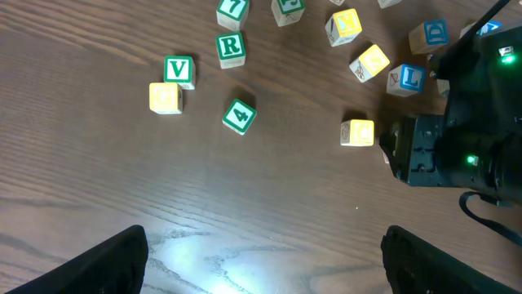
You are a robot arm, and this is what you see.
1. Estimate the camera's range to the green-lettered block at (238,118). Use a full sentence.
The range from the camera to the green-lettered block at (238,118) is 30.0 centimeters.
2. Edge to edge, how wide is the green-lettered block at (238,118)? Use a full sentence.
The real width of the green-lettered block at (238,118) is roughly 2.9 centimeters.
